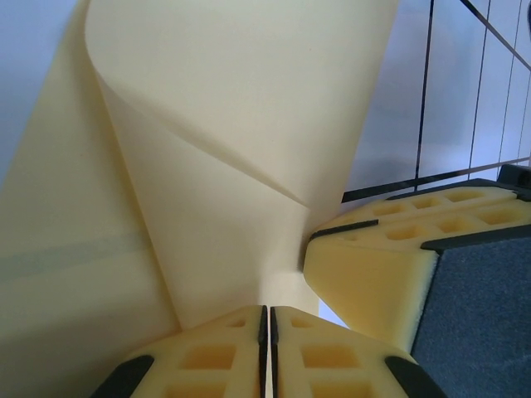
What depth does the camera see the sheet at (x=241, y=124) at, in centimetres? 8.4cm.
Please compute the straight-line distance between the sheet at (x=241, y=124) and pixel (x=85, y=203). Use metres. 0.041m.
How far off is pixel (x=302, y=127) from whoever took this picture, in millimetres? 101mm.
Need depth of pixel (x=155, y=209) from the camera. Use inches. 2.8in.
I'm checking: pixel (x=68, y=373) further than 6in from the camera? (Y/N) N.
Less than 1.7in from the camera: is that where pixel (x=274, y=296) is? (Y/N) N.
